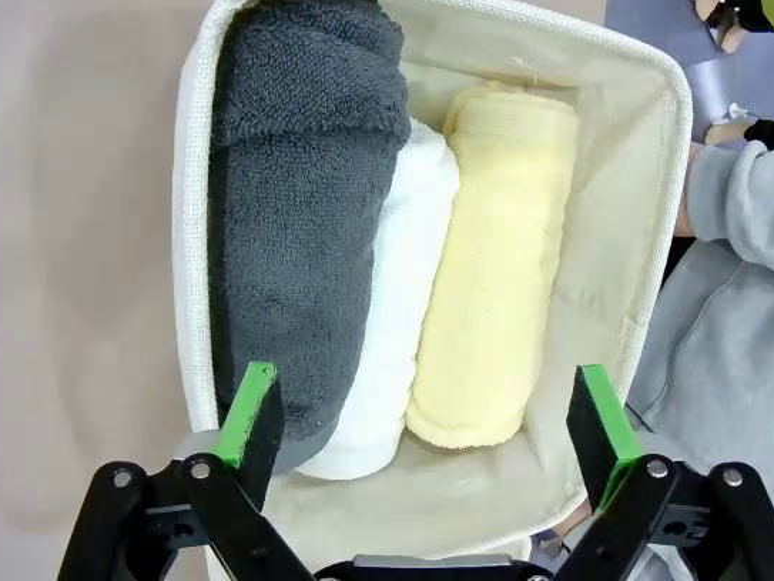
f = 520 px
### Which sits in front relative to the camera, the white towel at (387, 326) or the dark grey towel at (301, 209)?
the dark grey towel

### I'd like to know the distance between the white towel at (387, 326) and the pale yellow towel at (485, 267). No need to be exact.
It comes to 6 cm.

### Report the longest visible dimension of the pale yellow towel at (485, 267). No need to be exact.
Roughly 20 cm at its longest.

